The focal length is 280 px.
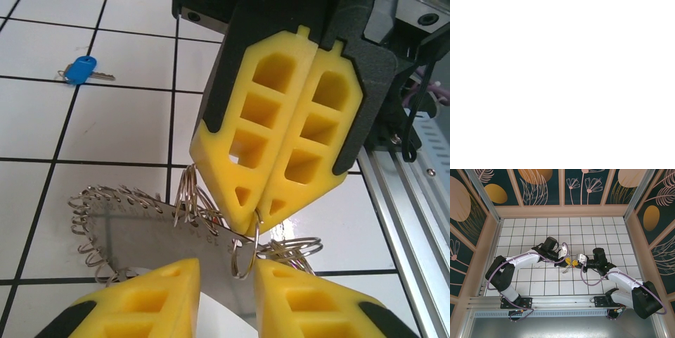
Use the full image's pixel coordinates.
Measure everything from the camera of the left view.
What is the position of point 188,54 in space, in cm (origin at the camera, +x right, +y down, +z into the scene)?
(-4.5, -14.7, 35.1)

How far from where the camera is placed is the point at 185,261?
3.45 inches

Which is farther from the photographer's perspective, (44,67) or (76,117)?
(44,67)

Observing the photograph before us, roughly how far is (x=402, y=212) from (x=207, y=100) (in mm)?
275

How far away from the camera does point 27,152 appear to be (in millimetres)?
243

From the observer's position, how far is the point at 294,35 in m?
0.08

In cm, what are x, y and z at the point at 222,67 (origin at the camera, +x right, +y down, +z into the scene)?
(0.0, -2.9, 7.8)

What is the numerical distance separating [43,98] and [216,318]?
10.37 inches

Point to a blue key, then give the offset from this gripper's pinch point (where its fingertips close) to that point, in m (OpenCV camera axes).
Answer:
[79,69], offset (-0.157, -0.144, 0.205)

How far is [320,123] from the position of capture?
0.293ft

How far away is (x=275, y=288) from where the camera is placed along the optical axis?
71 millimetres

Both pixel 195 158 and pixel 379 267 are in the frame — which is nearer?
pixel 195 158

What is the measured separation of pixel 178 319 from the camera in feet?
0.20

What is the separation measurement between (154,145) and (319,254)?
0.18 metres

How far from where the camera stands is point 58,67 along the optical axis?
0.30 metres

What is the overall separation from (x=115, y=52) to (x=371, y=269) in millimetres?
356

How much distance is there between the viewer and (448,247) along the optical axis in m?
0.26

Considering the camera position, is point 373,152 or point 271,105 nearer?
point 271,105
